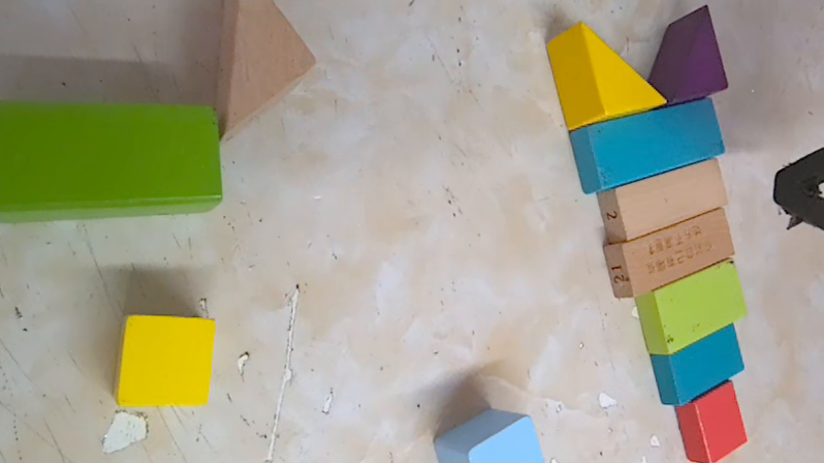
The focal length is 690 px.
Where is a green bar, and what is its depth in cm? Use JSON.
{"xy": [82, 161], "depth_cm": 19.9}
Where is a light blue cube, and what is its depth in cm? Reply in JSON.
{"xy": [488, 455], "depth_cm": 25.6}
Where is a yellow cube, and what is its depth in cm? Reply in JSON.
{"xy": [164, 346], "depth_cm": 20.8}
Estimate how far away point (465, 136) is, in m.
0.303
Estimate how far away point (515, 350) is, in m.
0.303
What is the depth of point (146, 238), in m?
0.232
